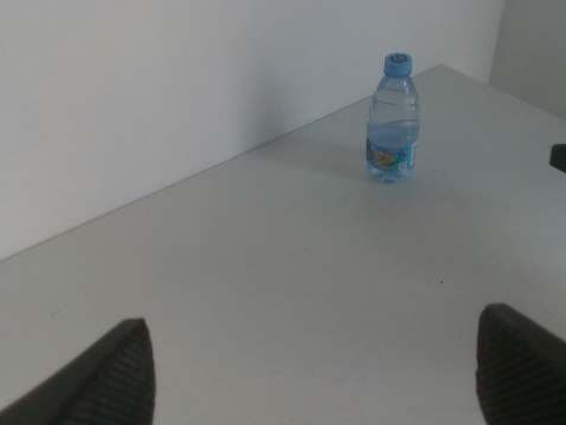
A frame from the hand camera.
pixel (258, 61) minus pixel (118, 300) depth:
3.7 inches
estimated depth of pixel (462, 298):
22.2 inches
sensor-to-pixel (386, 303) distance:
22.5 inches
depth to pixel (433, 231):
25.4 inches
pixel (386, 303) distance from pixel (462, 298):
3.2 inches
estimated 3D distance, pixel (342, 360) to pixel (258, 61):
15.8 inches
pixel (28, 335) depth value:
23.2 inches
